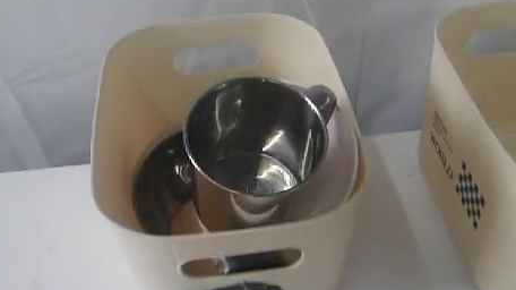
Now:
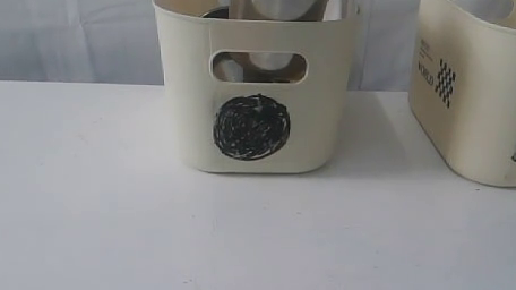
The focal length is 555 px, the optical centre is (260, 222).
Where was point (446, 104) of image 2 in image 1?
[472, 222]
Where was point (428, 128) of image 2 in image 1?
[446, 218]
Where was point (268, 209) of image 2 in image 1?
out of view
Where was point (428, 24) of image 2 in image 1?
[444, 102]
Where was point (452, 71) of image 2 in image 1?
[479, 192]
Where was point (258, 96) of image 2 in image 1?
[244, 284]
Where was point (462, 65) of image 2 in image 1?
[493, 199]
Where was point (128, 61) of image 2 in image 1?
[76, 117]
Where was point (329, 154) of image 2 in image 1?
out of view
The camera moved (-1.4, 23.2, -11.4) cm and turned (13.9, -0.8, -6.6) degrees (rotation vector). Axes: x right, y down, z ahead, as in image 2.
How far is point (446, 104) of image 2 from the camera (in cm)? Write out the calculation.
In image 1: (472, 222)
Lens distortion: small
Without the rotation = (472, 222) rotated by (-13.9, 0.8, 6.6) degrees = (479, 386)
Parallax in y = 386 - 104 = 282 px
Pixels from centre = 386 - 222 = 164 px
Depth = (focal length · move down - pixels from centre · move ahead) / parallax = (555 · 23.2 - 164 · (-11.4)) / 282 = (12876 - (-1869.6)) / 282 = 14745.6 / 282 = 52.3 cm
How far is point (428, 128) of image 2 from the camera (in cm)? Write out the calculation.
In image 1: (446, 218)
Lens distortion: small
Without the rotation = (446, 218) rotated by (-13.9, 0.8, 6.6) degrees = (452, 378)
Parallax in y = 378 - 128 = 250 px
Pixels from centre = 378 - 222 = 156 px
Depth = (focal length · move down - pixels from centre · move ahead) / parallax = (555 · 23.2 - 156 · (-11.4)) / 250 = (12876 - (-1778.4)) / 250 = 14654.4 / 250 = 58.6 cm
